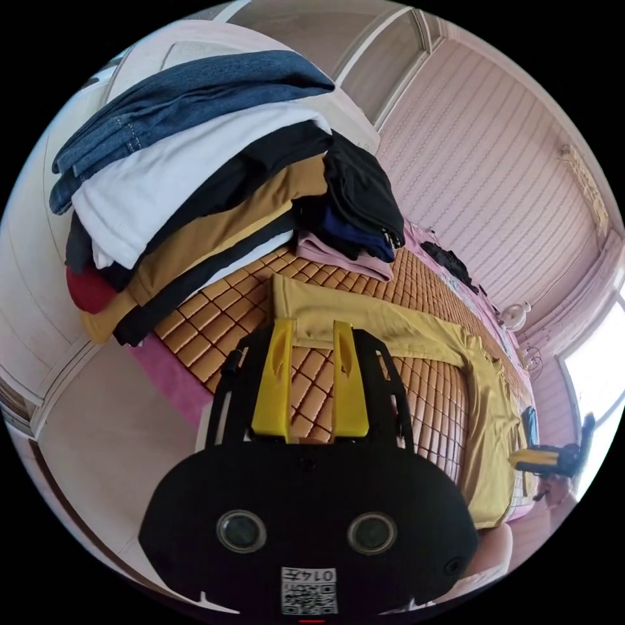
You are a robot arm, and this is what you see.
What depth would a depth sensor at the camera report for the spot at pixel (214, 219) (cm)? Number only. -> 17
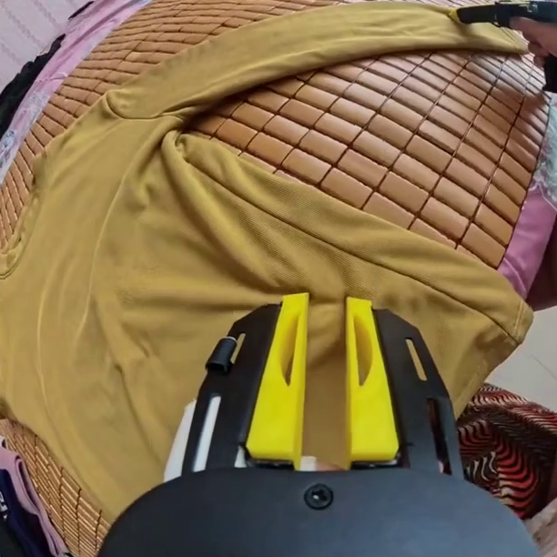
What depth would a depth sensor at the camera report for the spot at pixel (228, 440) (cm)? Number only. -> 6
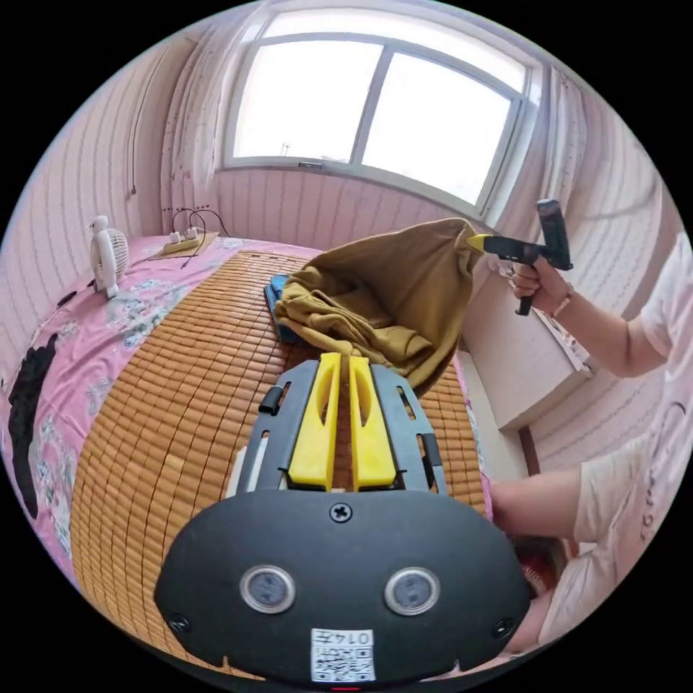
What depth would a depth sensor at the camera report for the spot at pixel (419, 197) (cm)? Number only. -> 118
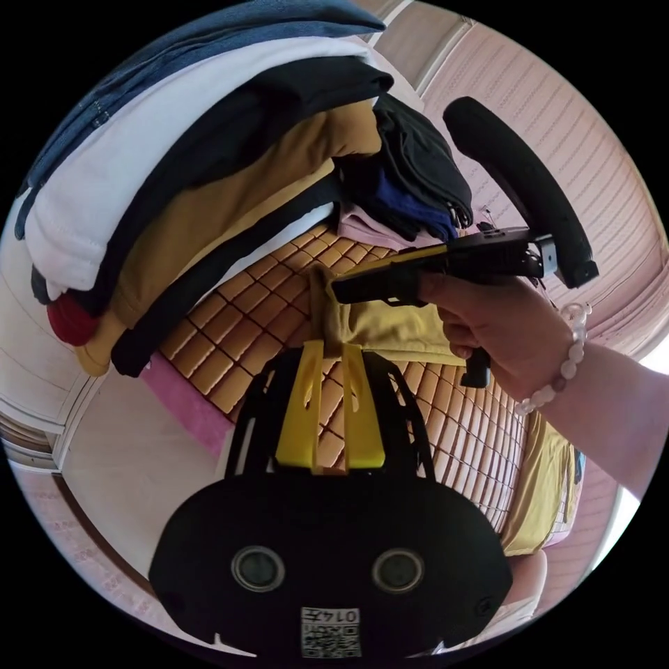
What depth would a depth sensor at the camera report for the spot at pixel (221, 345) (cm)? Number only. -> 19
